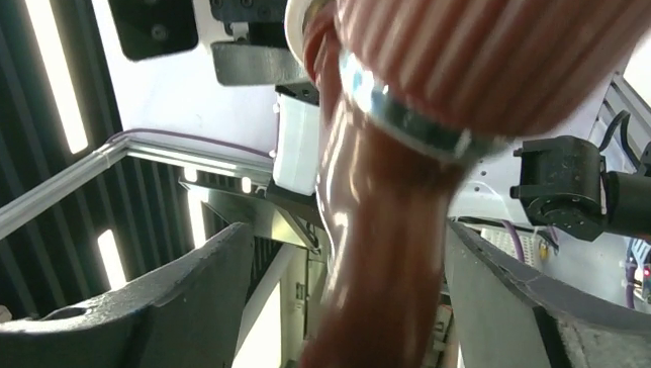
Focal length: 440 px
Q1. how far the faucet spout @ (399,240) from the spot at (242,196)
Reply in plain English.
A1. Looks like 77.3cm.

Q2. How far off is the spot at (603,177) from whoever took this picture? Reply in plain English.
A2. Estimated at 41.4cm.

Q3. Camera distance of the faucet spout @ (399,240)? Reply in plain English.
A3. Roughly 6.5cm from the viewpoint.

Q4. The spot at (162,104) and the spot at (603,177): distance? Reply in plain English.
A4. Approximately 81.4cm.

